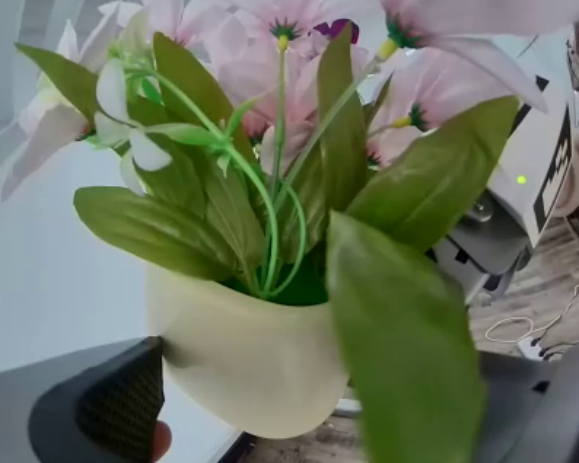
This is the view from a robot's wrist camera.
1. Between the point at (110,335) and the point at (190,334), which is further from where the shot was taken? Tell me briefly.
Probably the point at (110,335).
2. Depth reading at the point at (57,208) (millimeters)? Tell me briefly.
Around 261 mm.
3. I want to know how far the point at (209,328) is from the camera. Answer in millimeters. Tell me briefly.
Roughly 71 mm from the viewpoint.
